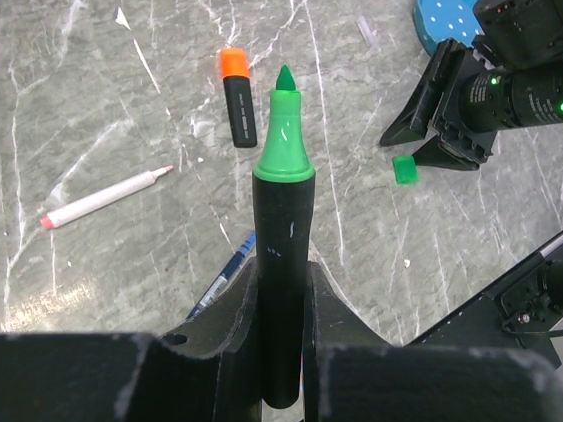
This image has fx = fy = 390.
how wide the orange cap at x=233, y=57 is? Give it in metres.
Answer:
Roughly 0.025 m.
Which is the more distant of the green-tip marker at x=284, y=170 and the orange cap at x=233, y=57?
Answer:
The orange cap is the more distant one.
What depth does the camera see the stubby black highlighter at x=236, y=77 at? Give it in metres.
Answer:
0.395 m.
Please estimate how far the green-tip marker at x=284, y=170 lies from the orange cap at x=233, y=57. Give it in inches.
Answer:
Around 13.6 in.
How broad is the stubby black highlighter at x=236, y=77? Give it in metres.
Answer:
About 0.025 m across.
